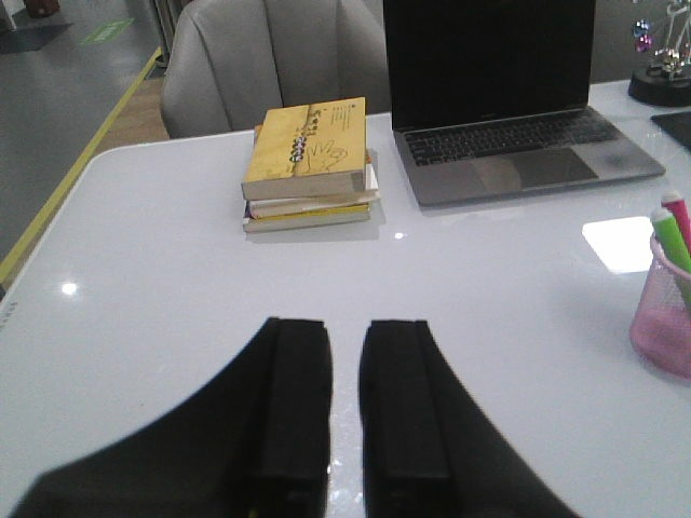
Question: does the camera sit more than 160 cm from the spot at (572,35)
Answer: Nope.

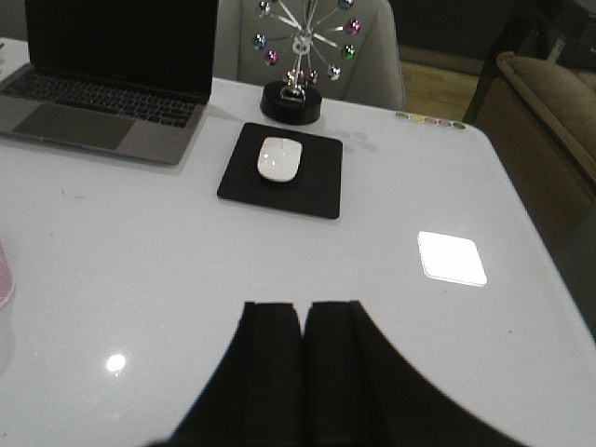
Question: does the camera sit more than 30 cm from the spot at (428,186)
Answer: Yep.

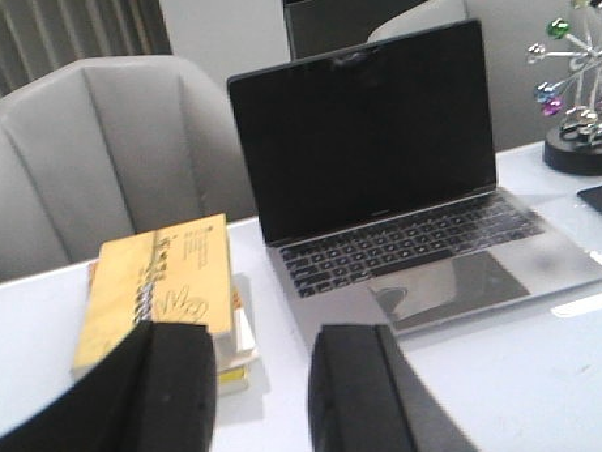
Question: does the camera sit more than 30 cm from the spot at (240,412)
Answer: Yep.

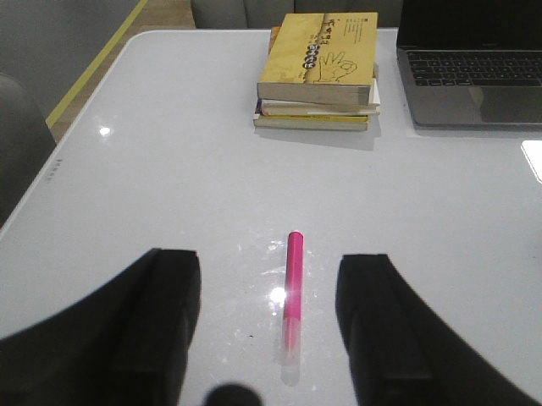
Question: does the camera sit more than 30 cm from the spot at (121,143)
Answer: Yep.

